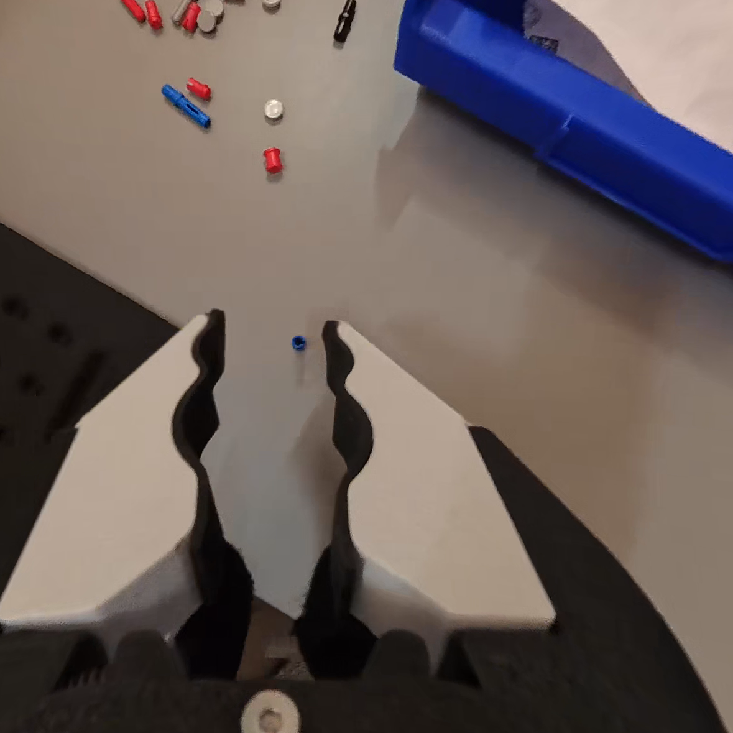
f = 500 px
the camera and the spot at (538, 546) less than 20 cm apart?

yes

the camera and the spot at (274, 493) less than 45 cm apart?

yes

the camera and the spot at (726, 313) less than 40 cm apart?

yes

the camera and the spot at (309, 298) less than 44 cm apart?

yes

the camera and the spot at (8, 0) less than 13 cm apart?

no

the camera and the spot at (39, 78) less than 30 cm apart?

yes

